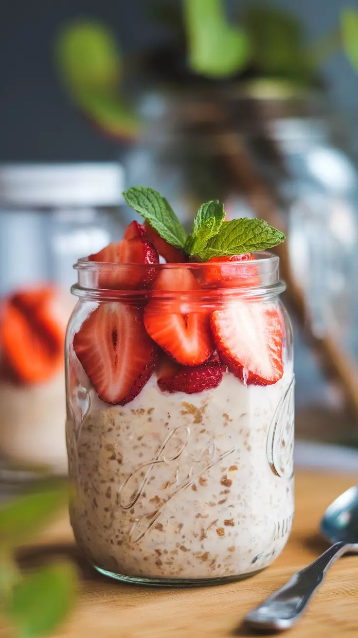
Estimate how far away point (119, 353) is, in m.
0.53
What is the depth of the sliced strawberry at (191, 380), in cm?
52.0
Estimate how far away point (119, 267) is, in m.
0.53
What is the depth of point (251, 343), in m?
0.53
